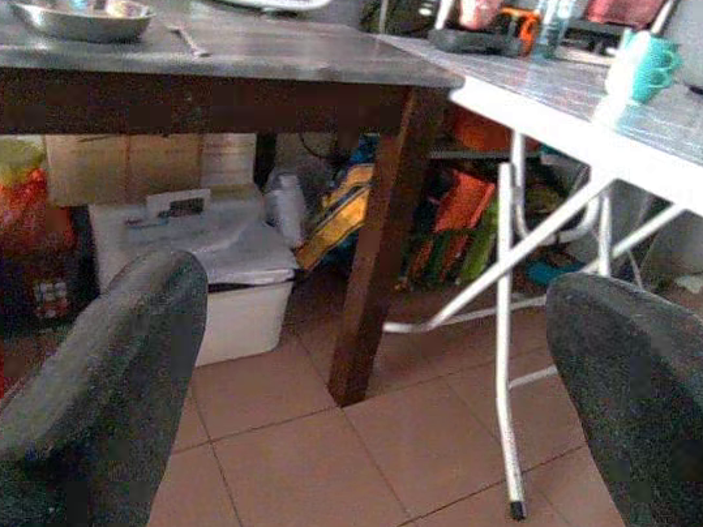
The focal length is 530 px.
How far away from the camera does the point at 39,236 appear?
104.4cm

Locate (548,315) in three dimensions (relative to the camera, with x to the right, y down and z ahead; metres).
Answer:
(0.038, 0.010, 0.104)

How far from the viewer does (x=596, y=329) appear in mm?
87

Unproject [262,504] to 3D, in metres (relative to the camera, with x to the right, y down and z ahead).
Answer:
(-0.149, 0.403, 0.897)

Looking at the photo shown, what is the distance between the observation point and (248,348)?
1.153 metres

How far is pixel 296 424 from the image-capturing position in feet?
3.399

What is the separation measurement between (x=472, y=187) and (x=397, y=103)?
1.852 ft

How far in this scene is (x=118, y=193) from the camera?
1036 mm

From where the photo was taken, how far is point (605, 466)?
0.276 ft

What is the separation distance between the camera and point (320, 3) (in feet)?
3.071

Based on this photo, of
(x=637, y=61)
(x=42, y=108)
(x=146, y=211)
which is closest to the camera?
(x=42, y=108)

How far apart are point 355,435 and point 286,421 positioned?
13.6 cm

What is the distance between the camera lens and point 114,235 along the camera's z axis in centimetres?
104.6

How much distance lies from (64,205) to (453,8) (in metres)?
0.837

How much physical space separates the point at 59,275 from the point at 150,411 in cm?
118.6

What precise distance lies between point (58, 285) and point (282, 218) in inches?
19.33

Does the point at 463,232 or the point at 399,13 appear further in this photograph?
the point at 463,232

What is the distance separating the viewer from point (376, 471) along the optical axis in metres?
0.981

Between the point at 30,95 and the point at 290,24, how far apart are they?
486 millimetres

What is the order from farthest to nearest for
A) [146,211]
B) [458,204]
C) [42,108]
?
[458,204] → [146,211] → [42,108]

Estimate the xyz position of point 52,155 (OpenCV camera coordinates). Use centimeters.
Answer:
(-53.4, -19.2, 93.3)

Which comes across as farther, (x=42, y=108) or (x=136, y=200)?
(x=136, y=200)

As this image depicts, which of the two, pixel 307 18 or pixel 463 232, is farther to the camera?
pixel 463 232
